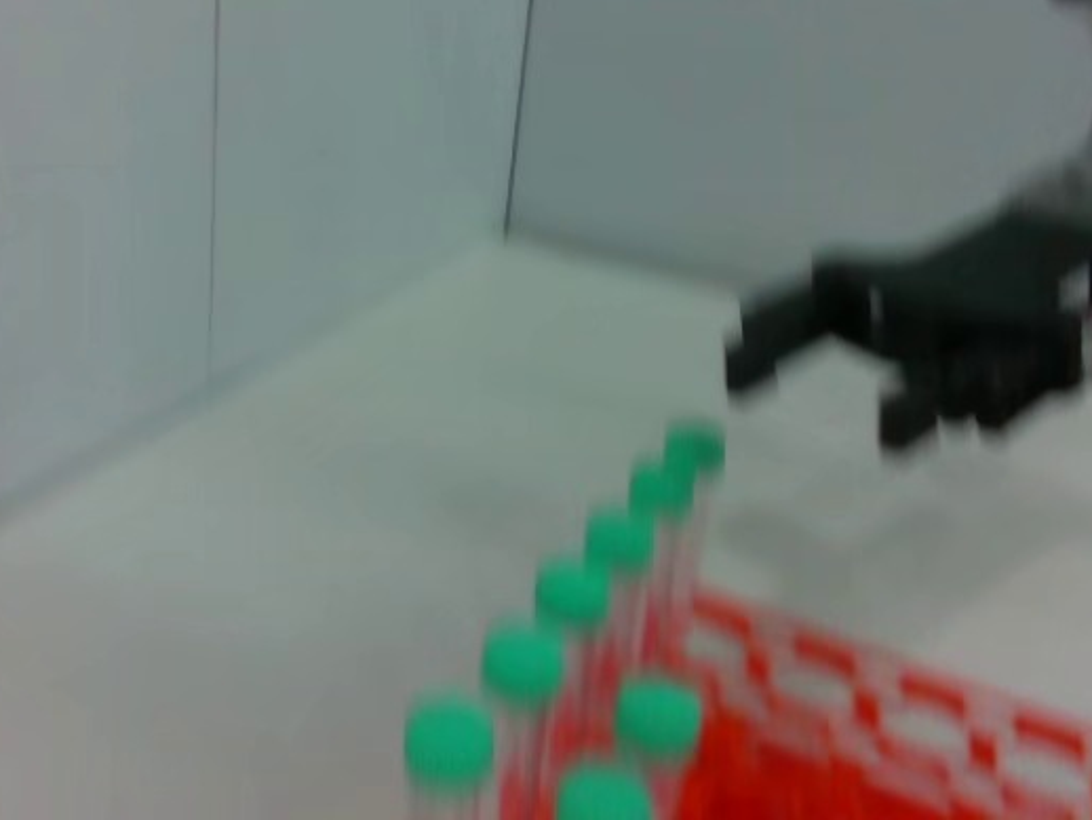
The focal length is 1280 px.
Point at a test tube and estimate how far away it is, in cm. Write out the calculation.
Pixel: (450, 730)
Opposite edges: (405, 756), (492, 756)
Size in pixels = 492 - 405 = 87 px
Real size ≈ 2.0 cm
Distance = focal length · real size / size in pixels = 1280 · 2.0 / 87 = 29.4 cm
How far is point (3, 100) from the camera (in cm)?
51.9
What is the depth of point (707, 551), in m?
0.599
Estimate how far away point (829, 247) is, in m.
0.922
